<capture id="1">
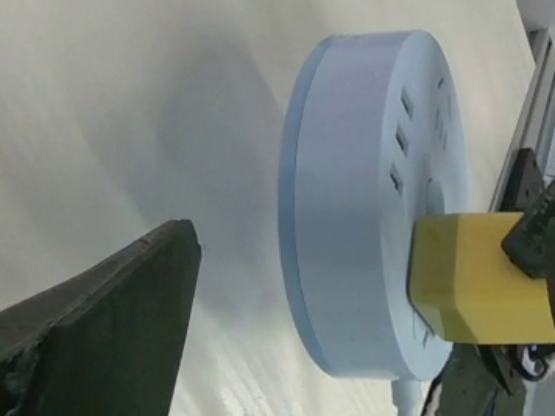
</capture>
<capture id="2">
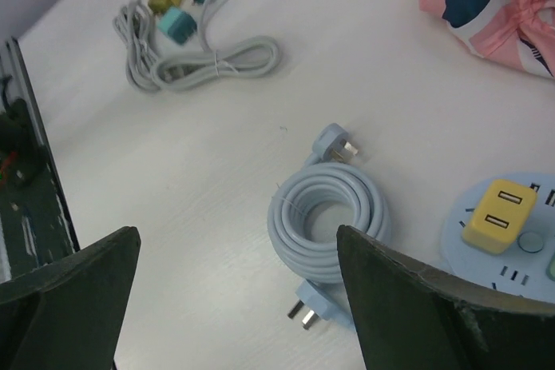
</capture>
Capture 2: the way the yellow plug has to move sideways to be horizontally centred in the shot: left.
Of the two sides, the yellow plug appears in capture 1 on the right.
